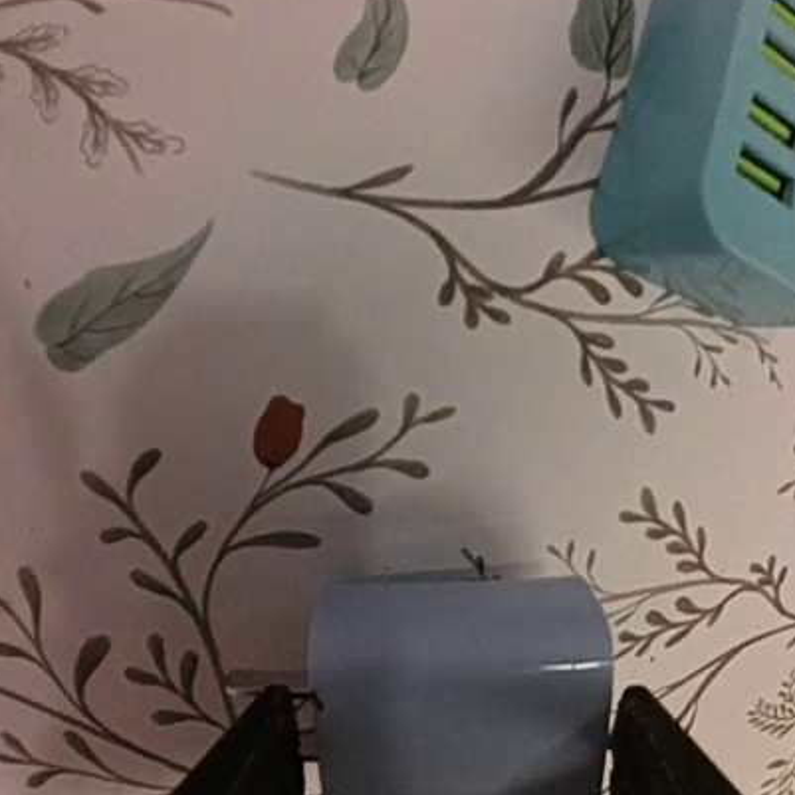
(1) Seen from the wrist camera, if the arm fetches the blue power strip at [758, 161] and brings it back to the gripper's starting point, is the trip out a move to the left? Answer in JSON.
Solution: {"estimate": "no"}
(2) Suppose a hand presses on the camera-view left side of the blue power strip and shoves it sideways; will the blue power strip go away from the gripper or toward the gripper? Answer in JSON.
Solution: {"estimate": "away from the gripper"}
